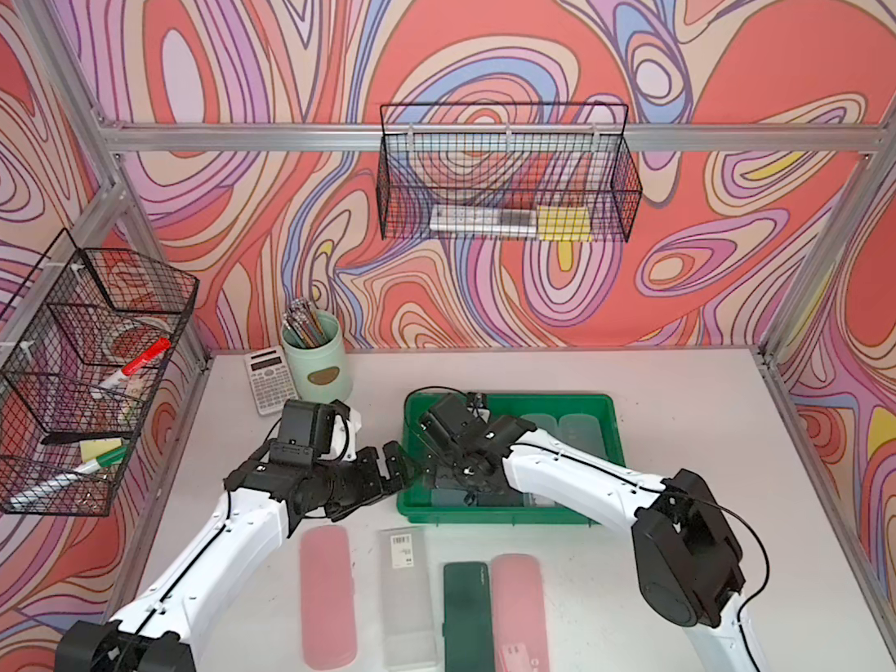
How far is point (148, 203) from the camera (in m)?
1.002
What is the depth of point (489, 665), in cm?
83.3
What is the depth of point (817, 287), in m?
1.119
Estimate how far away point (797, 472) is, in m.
1.056
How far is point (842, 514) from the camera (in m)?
1.047
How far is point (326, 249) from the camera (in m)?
1.087
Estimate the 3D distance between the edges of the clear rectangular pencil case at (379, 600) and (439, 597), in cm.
9.1
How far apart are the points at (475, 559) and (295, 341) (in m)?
0.491
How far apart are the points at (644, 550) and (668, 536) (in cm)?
2.5
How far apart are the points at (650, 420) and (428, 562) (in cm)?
50.0
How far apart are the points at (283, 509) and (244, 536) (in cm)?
5.5
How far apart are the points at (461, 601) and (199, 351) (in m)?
0.762
